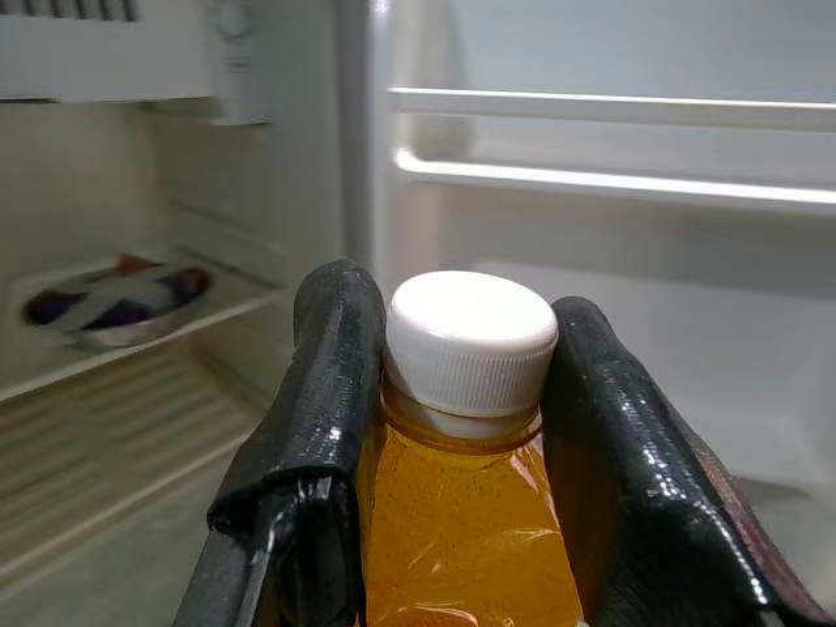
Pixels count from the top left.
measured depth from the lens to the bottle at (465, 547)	9 cm
